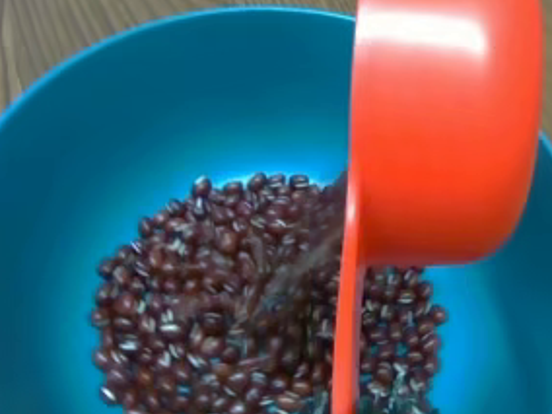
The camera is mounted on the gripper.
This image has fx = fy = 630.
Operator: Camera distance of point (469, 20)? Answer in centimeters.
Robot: 10 centimeters
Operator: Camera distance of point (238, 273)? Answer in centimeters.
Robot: 22 centimeters
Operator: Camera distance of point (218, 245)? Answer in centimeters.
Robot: 23 centimeters
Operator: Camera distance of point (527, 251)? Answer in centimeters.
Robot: 19 centimeters
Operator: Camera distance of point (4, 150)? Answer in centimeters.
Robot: 18 centimeters
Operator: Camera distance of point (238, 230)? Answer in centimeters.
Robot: 23 centimeters
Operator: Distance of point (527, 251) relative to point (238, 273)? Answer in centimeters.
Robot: 10 centimeters
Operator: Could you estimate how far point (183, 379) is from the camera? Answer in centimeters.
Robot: 20 centimeters
